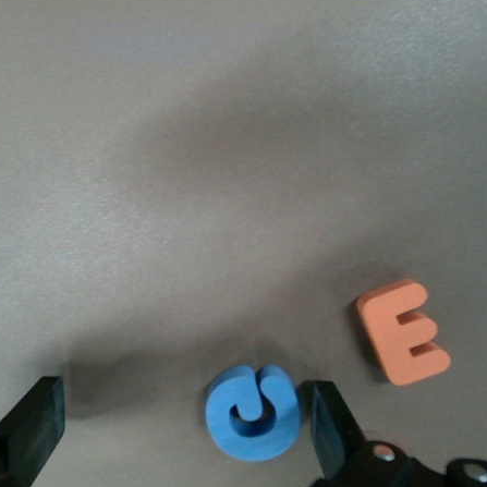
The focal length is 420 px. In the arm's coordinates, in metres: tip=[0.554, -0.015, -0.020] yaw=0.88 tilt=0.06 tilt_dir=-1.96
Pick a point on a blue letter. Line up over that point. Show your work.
Blue letter: at (253, 411)
Going straight down, the gripper lands at: (188, 400)
Offset right in the image ≈ 0.026 m
Offset up in the image ≈ 0.007 m (measured parallel to the ground, though from here the point appears below the landing spot)
Image right, in the arm's axes = (cos(yaw), sin(yaw)) = (cos(0.88), sin(0.88)) = (0.637, 0.771)
Image up, in the arm's axes = (-sin(yaw), cos(yaw)) = (-0.771, 0.637)
Move = offset right · image right + offset up · image up = 0.026 · (0.637, 0.771) + 0.007 · (-0.771, 0.637) = (0.011, 0.025) m
New position = tip + move = (0.554, -0.015) + (0.011, 0.025) = (0.565, 0.010) m
Length of the move = √(0.011² + 0.025²) = 0.027 m
Lined up to begin with (within 0.02 m)? 0.027 ≥ 0.02, so no
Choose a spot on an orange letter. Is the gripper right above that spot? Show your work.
Orange letter: at (403, 332)
Going straight down, the gripper lands at: (188, 400)
Offset right in the image ≈ 0.073 m
Offset up in the image ≈ 0.034 m
Image right, in the arm's axes = (cos(yaw), sin(yaw)) = (cos(0.88), sin(0.88)) = (0.637, 0.771)
Image up, in the arm's axes = (-sin(yaw), cos(yaw)) = (-0.771, 0.637)
Move = offset right · image right + offset up · image up = 0.073 · (0.637, 0.771) + 0.034 · (-0.771, 0.637) = (0.020, 0.078) m
New position = tip + move = (0.554, -0.015) + (0.020, 0.078) = (0.574, 0.063) m
Length of the move = √(0.020² + 0.078²) = 0.081 m
Lined up (within 0.02 m)? 0.081 ≥ 0.02, so no
